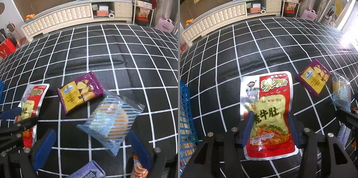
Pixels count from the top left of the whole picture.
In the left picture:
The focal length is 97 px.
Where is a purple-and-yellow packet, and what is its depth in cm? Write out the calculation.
Location: (79, 93)
Edge pixels: (61, 102), (99, 81)
Apparent size = sqrt((99 - 61)**2 + (102 - 81)**2) = 43 px
Physical size ~ 7.6 cm
Depth = focal length * physical size / apparent size = 97 * 7.6 / 43 = 17.1 cm
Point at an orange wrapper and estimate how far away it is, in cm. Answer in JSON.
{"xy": [136, 177], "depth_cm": 8.9}
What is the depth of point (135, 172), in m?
0.09
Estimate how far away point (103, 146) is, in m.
0.13
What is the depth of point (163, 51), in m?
0.19
